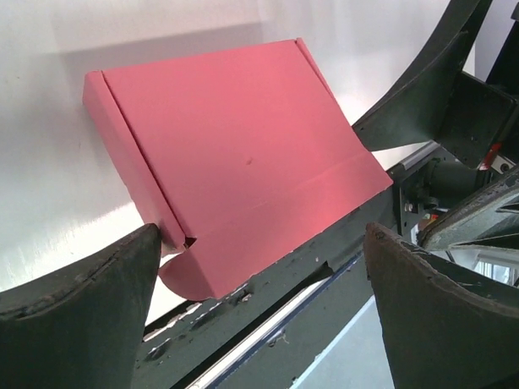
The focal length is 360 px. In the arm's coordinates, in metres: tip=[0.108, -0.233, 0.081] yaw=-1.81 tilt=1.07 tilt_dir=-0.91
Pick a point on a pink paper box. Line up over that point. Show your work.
Pink paper box: at (244, 164)
Spot straight below the gripper: (258, 230)
Gap right in the image ~ 0.005 m (measured in the arm's xy plane; from this camera angle, the point appears left of the landing spot)
Gap up in the image ~ 0.026 m
Image right, in the arm's axes = (cos(yaw), sin(yaw)) = (cos(-1.81), sin(-1.81)) = (-0.237, -0.972)
Image up, in the arm's axes = (-sin(yaw), cos(yaw)) = (0.972, -0.237)
Move = gap right * image right + gap up * image up = 0.005 * (-0.237, -0.972) + 0.026 * (0.972, -0.237) = (0.024, -0.011) m
Target = tip + move = (0.108, -0.233) + (0.024, -0.011) = (0.132, -0.244) m
Distance to move = sqrt(0.024**2 + (-0.011)**2) = 0.026 m
Already lined up (within 0.02 m)? 0.026 >= 0.02, so no
